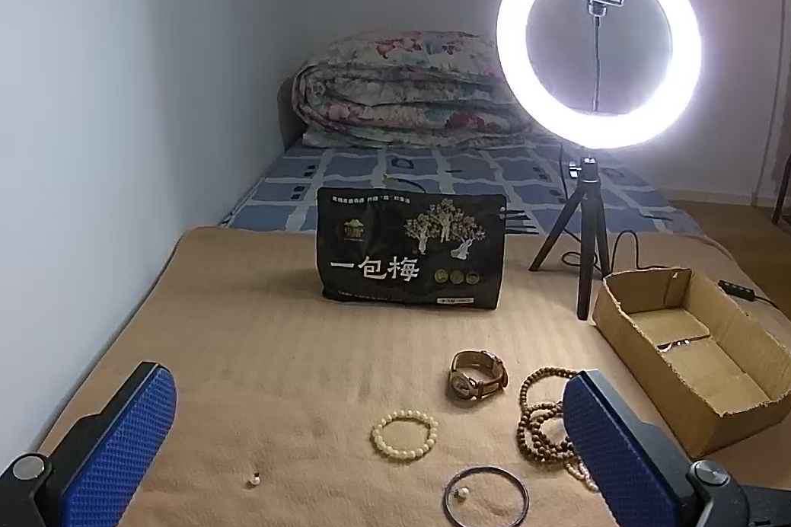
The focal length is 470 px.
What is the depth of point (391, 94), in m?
1.280
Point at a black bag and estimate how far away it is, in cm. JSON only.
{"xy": [385, 245], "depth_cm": 59.1}
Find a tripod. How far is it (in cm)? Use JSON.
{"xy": [592, 245], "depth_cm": 56.6}
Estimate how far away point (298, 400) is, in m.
0.449
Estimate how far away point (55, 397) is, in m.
0.418
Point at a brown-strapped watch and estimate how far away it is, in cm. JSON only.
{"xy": [466, 386], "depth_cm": 44.7}
